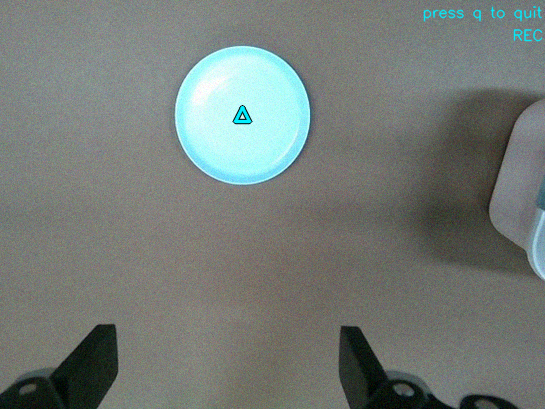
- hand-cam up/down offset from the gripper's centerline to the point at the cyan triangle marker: 15.4 cm up
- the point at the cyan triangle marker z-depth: 52.5 cm
